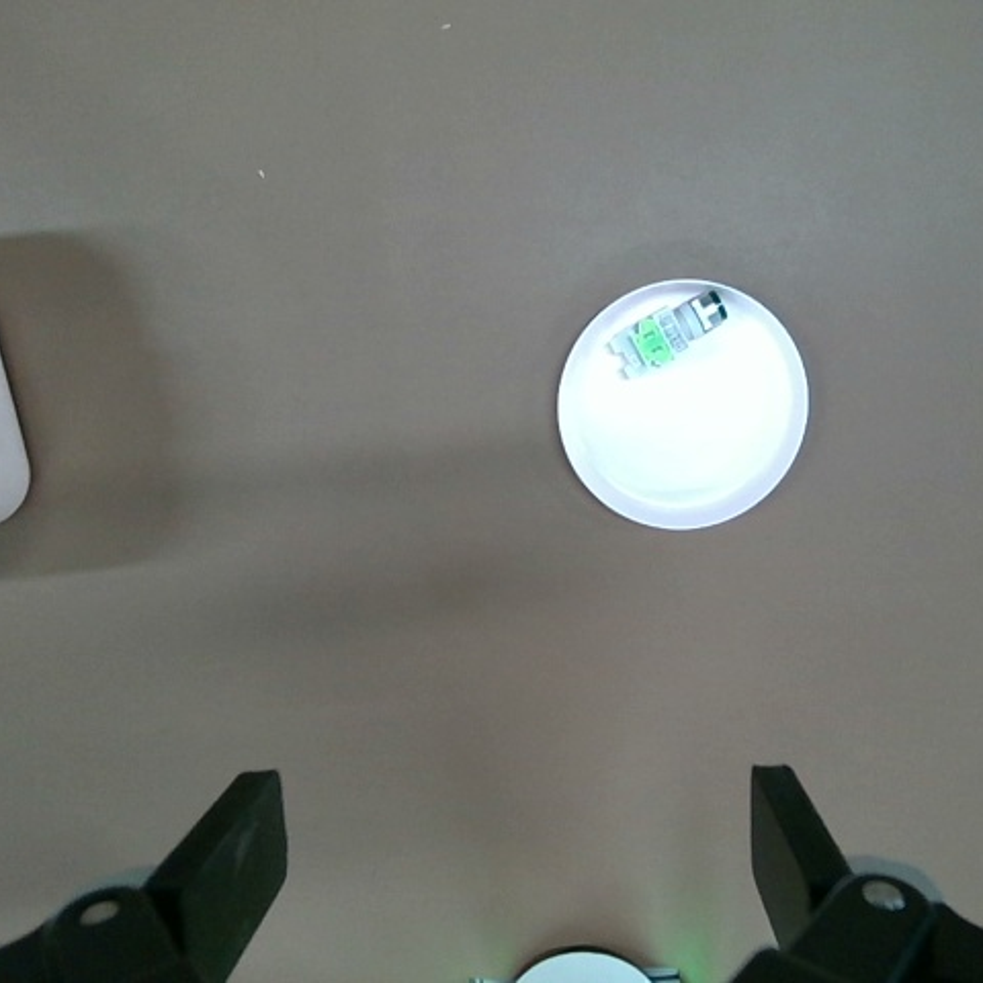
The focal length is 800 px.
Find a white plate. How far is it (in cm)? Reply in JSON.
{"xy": [680, 445], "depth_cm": 60.5}
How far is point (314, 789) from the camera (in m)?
0.674
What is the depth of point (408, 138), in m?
0.563
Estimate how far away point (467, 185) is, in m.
0.570
